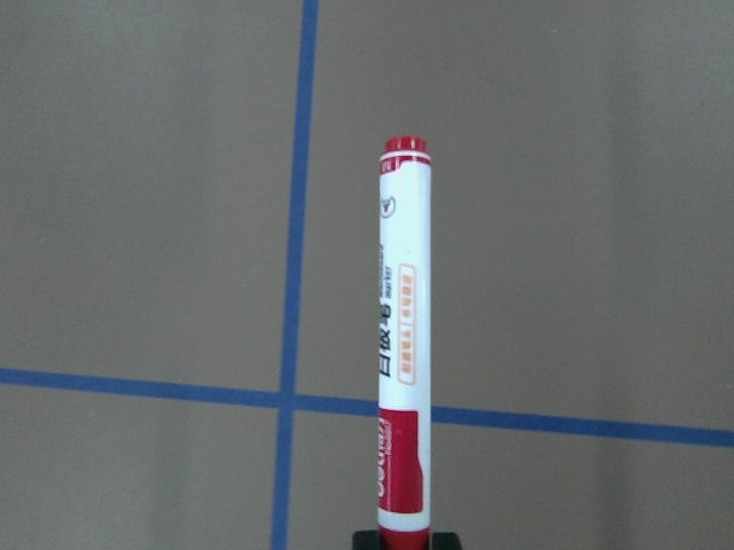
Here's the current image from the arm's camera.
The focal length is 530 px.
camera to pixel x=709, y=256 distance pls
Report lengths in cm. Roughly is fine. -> Estimated at 32 centimeters.
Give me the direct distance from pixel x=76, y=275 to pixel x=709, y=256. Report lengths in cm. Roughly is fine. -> I'd say 39 centimeters.
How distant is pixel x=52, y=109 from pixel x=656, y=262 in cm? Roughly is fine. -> Straight line: 39 centimeters.
